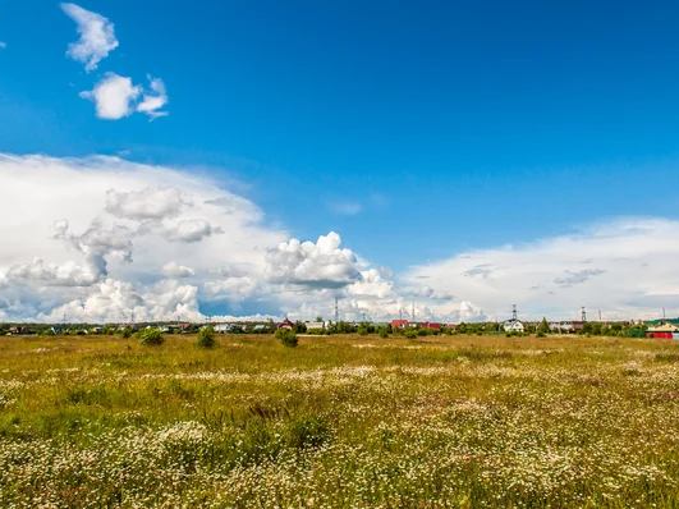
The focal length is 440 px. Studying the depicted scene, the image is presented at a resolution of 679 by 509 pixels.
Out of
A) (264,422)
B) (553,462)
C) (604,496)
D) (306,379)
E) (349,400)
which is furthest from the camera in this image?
(306,379)

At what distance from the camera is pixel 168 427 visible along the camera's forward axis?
32.0 feet

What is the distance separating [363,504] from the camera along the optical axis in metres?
5.89

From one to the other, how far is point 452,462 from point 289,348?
2987cm

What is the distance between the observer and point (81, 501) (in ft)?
20.3

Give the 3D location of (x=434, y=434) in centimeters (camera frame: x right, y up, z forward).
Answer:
(196, -376, 920)

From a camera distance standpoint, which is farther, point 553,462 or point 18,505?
point 553,462

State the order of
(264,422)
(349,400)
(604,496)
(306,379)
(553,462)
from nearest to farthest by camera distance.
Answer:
(604,496) < (553,462) < (264,422) < (349,400) < (306,379)

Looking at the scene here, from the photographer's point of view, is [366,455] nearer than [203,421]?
Yes

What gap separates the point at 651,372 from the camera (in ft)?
64.7

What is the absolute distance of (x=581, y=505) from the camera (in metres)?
6.03

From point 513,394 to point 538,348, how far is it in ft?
97.4

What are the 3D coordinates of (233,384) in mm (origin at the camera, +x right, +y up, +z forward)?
(-4025, -4950, 16629)

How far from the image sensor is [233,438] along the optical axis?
29.4ft

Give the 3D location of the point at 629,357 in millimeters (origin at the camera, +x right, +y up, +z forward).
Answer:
(18928, -6778, 29080)

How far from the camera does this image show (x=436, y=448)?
8.48m

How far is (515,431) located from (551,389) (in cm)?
662

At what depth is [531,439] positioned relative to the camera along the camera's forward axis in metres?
8.93

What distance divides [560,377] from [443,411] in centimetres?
920

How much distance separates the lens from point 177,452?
320 inches

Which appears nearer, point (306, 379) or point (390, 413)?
point (390, 413)

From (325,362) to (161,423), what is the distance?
15760mm

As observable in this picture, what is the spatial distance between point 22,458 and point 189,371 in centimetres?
1359
